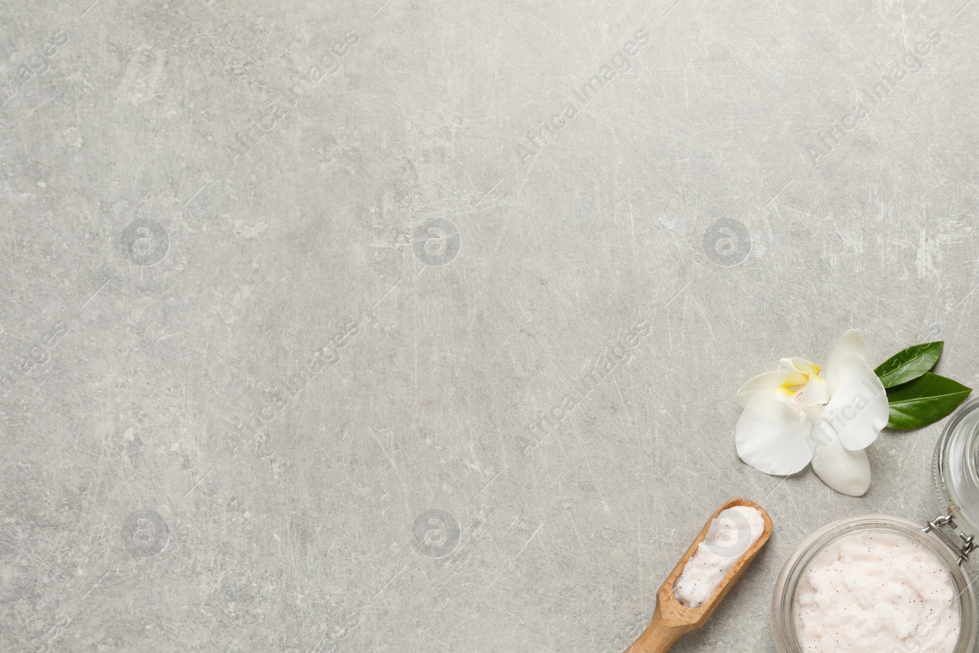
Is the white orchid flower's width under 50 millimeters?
No
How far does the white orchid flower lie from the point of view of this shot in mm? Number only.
463
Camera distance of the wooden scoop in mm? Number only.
447
